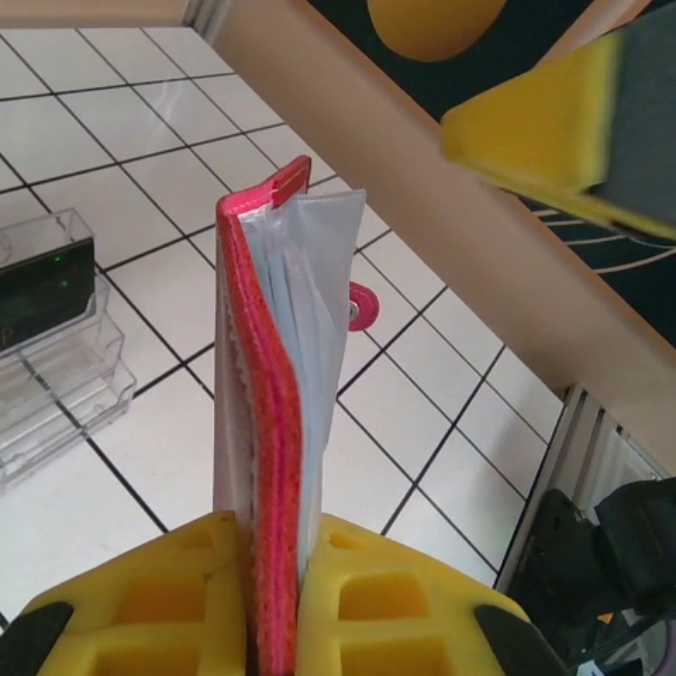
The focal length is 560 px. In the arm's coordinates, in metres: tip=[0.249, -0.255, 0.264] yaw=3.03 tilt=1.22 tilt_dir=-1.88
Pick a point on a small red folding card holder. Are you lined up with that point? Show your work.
Small red folding card holder: pixel (266, 380)
Going straight down, the gripper lands: below the picture
Error right in the picture ≈ -0.020 m
Error up in the picture ≈ 0.002 m
Picture right, in the arm's axes = (cos(yaw), sin(yaw)) = (cos(3.03), sin(3.03)) = (-0.994, 0.111)
Picture up, in the arm's axes = (-sin(yaw), cos(yaw)) = (-0.111, -0.994)
Move = error right × picture right + error up × picture up = -0.020 × (-0.994, 0.111) + 0.002 × (-0.111, -0.994) = (0.020, -0.004) m
Goal = tip + move = (0.249, -0.255) + (0.020, -0.004) = (0.269, -0.259) m
Length of the move = √(0.020² + (-0.004)²) = 0.02040 m
Lined up (within 0.02 m)? 0.02040 ≥ 0.02, so no
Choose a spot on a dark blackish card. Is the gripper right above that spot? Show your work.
Dark blackish card: pixel (27, 299)
Going straight down, the gripper lands: below the picture
Error right in the picture ≈ -0.057 m
Error up in the picture ≈ 0.182 m
Picture right, in the arm's axes = (cos(yaw), sin(yaw)) = (cos(3.03), sin(3.03)) = (-0.994, 0.111)
Picture up, in the arm's axes = (-sin(yaw), cos(yaw)) = (-0.111, -0.994)
Move = error right × picture right + error up × picture up = -0.057 × (-0.994, 0.111) + 0.182 × (-0.111, -0.994) = (0.036, -0.187) m
Goal = tip + move = (0.249, -0.255) + (0.036, -0.187) = (0.285, -0.442) m
Length of the move = √(0.036² + (-0.187)²) = 0.190 m
Lined up (within 0.02 m)? 0.190 ≥ 0.02, so no
